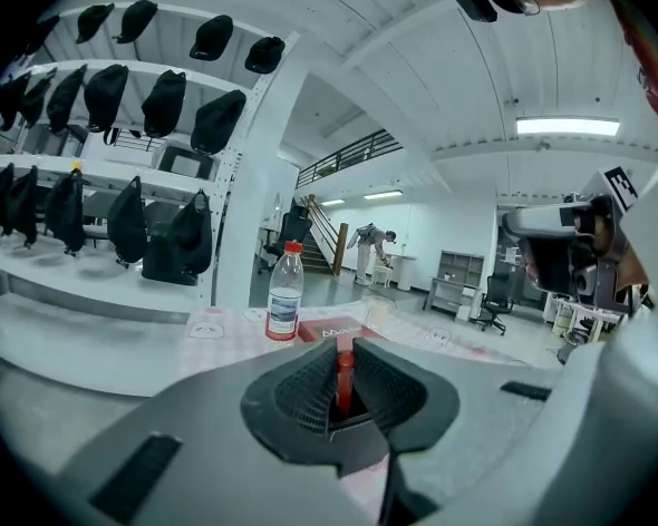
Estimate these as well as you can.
<question>Along the viewing direction, how far away is the point at <417, 332> in metres? Use a full sentence.</question>
<answer>The point at <417, 332> sits 0.5 m from the camera.</answer>
<question>the depth at the point at <442, 302> in metres? Use a full sentence.</question>
<answer>Looking through the camera, the point at <442, 302> is about 3.0 m away.</answer>
<question>How far into the scene is the point at <211, 329>, counting from the camera in metres? Use a full sentence.</question>
<answer>The camera sees the point at <211, 329> at a depth of 0.3 m.</answer>
<question>If you stretched a string from the point at <442, 302> straight to the point at <293, 304>, how long would it be in metres? Use a full sentence.</question>
<answer>The point at <442, 302> and the point at <293, 304> are 3.6 m apart.</answer>
<question>Where along the depth axis is the point at <463, 224>, counting from the camera in metres? Use a full sentence.</question>
<answer>The depth of the point at <463, 224> is 2.8 m.</answer>
<question>Looking at this photo, what's the depth of the point at <480, 334> in metres? Use a full sentence.</question>
<answer>Looking through the camera, the point at <480, 334> is about 2.0 m away.</answer>
<question>hey which is further back, the point at <416, 284> or the point at <293, 304>
Use a full sentence.</question>
<answer>Seen from the camera, of the point at <416, 284> and the point at <293, 304> the further one is the point at <416, 284>.</answer>
